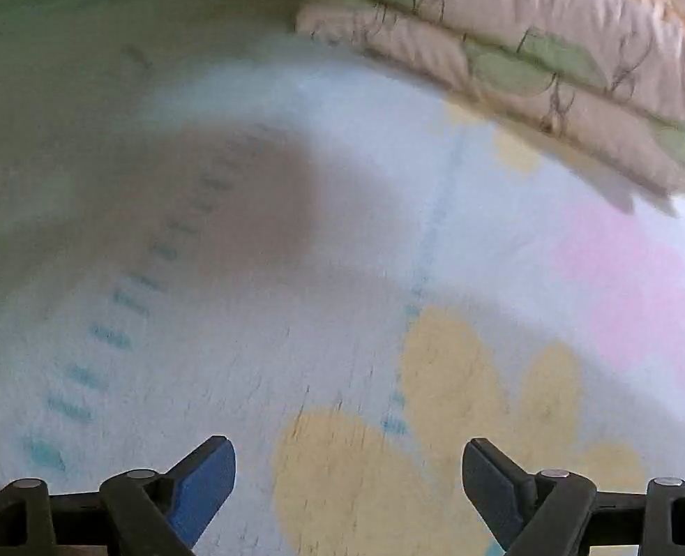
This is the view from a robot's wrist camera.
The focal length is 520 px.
**Which has the larger distance to the camera, the point at <197, 72> or the point at <441, 554>?**
The point at <197, 72>.

**Can you estimate how far the point at <261, 460> is from the point at <441, 554>? Roughly is fine.**
9 centimeters.

**What's the depth to the point at <576, 280>? Roughly is fine.**
40 centimeters.

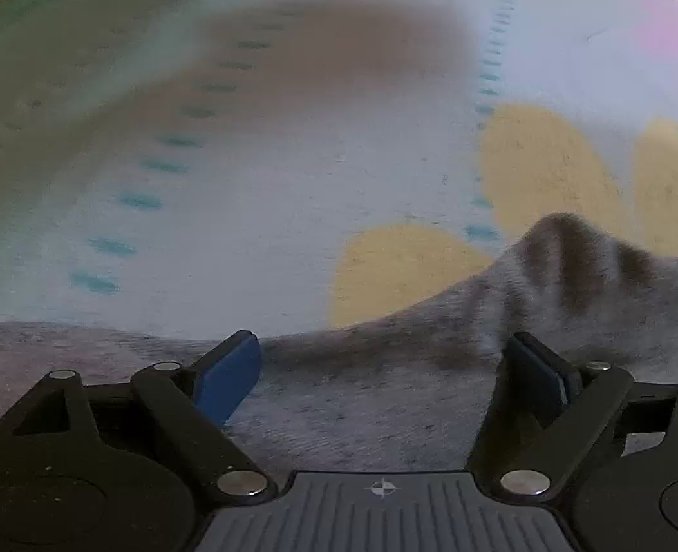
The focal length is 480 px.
**Which has the larger distance to the camera, the point at <277, 413> or the point at <222, 447>?**
The point at <277, 413>.

**Can you estimate how far the point at <376, 465> is from the point at <103, 402>? Roughly is fine.**
7 centimeters.

**What's the depth to the point at <376, 465>? Roughly is fine.**
12 centimeters.

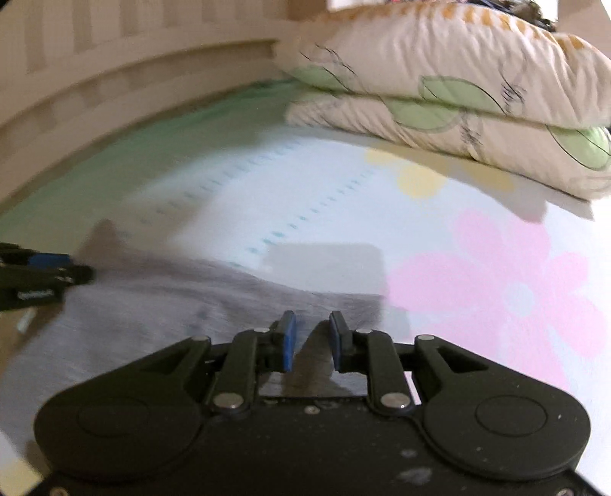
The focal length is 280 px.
**Which has the larger distance to the camera, the point at <372, 338> or the point at <351, 203>?**
The point at <351, 203>.

**Can you estimate how far the point at <147, 192> is from the point at <178, 155>? Roughly is fine.**
15 centimeters.

**What's the depth to the point at <147, 192>? Roughly is fine.**
43 centimeters.

